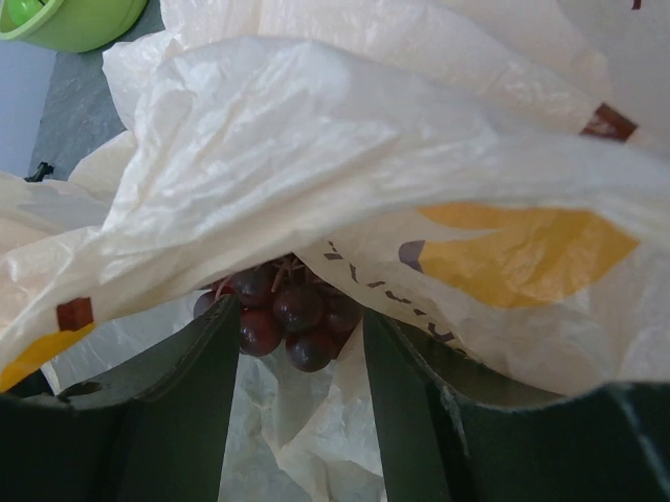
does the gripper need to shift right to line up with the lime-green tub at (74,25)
no
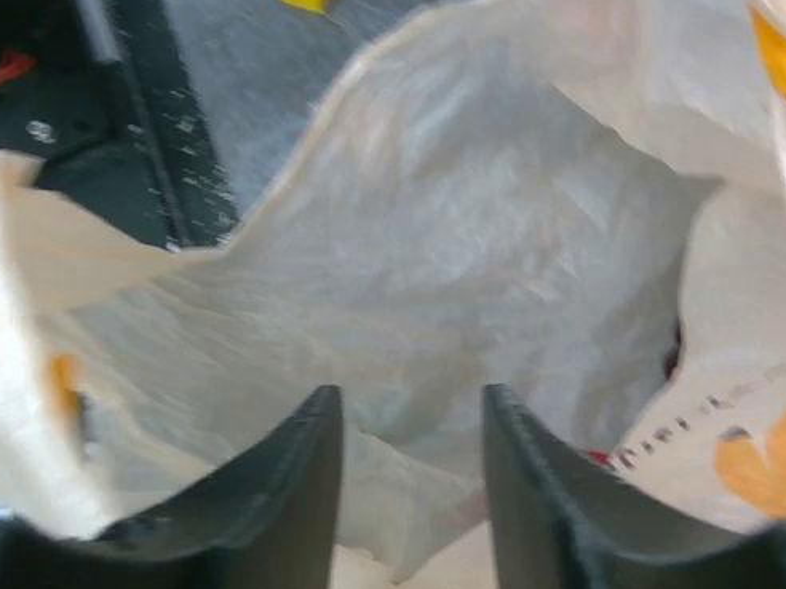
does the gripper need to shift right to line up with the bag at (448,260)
yes
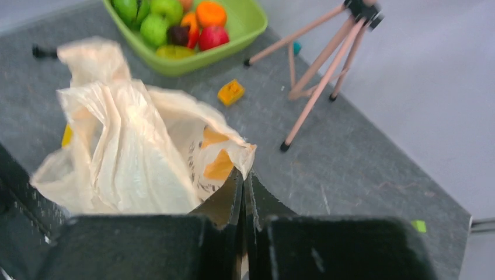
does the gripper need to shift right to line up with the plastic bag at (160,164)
no
